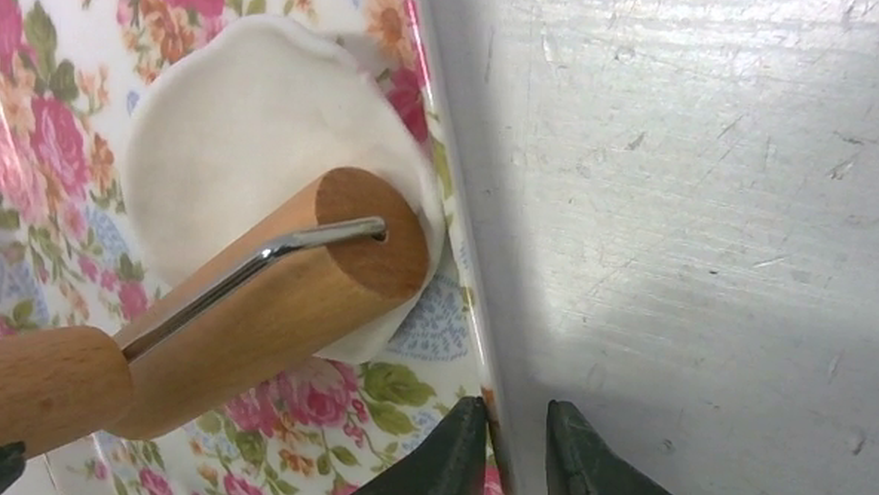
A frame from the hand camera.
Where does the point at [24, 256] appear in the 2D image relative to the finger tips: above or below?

Above.

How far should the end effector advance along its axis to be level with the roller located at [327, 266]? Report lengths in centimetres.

About 0.9 cm.

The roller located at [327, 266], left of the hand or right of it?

Left.

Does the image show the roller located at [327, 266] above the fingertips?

Yes.

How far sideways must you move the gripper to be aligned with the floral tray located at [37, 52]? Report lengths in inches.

Left 5.8 in.

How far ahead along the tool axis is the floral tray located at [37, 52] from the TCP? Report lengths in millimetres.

About 111 mm.

